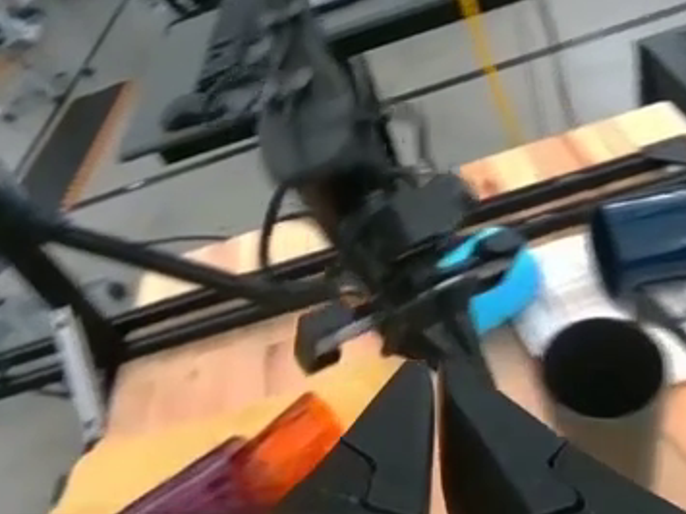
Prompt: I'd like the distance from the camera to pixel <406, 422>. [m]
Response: 0.079

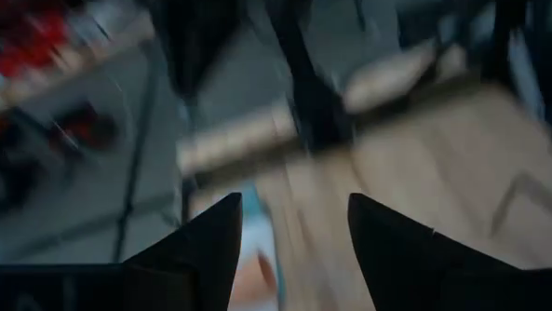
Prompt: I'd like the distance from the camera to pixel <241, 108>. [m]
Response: 2.454

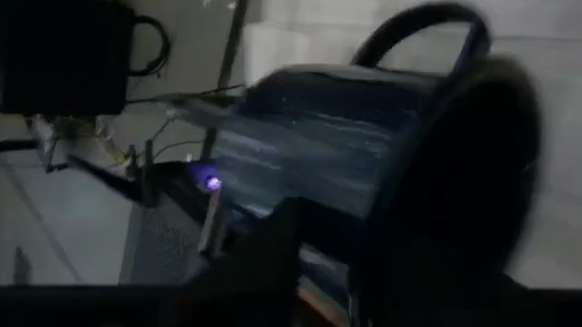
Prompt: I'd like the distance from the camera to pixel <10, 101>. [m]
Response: 1.711

